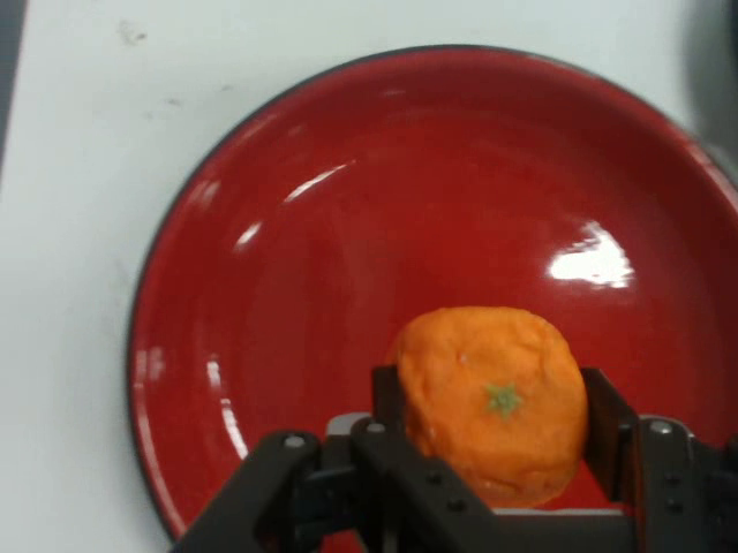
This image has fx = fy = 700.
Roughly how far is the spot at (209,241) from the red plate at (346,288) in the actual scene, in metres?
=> 0.059
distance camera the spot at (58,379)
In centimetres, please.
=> 29.9
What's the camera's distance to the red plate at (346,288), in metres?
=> 0.292
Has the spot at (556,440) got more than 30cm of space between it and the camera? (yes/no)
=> No
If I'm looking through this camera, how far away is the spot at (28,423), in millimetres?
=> 296
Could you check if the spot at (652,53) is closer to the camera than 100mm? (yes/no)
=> No
